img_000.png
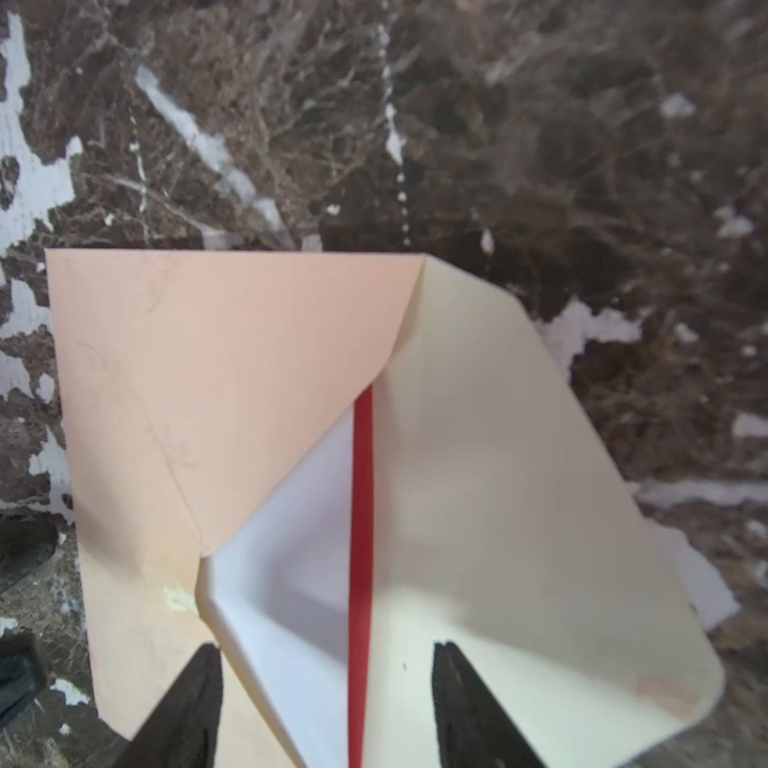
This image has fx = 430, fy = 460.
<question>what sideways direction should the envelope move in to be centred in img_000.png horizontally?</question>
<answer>right</answer>
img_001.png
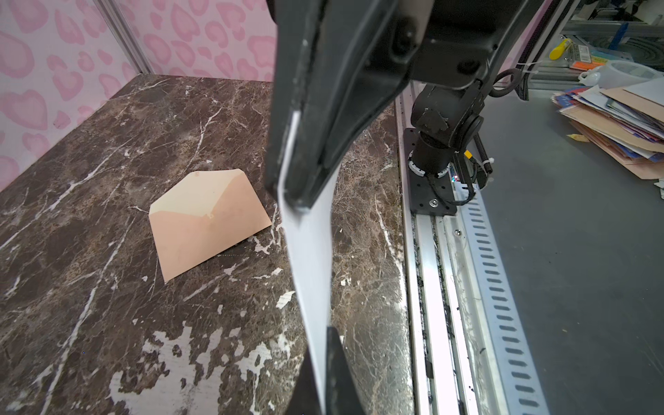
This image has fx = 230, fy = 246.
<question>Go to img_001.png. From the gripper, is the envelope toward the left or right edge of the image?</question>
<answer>left</answer>
